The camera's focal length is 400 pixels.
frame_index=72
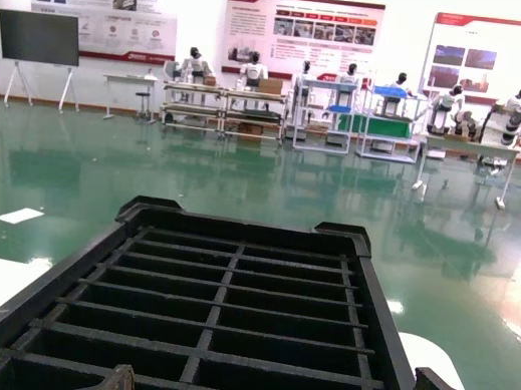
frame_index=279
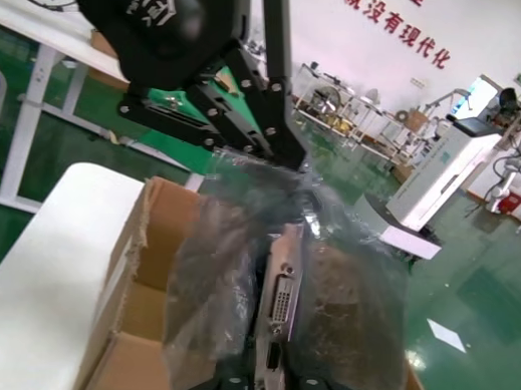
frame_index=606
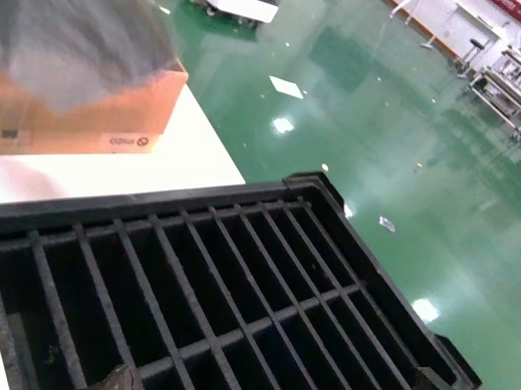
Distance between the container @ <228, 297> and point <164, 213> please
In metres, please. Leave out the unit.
0.12

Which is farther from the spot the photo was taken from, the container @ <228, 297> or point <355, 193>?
point <355, 193>

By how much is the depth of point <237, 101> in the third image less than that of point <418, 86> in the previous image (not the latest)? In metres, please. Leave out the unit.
3.41

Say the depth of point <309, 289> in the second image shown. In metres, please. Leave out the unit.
0.16

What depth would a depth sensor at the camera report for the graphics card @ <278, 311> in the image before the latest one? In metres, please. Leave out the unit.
0.16

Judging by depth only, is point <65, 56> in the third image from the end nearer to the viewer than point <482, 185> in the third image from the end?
no

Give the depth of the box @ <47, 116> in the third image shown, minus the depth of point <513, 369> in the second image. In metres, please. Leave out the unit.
-2.05

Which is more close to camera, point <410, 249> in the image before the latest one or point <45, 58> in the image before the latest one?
point <45, 58> in the image before the latest one

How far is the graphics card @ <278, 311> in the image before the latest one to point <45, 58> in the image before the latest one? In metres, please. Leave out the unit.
1.41

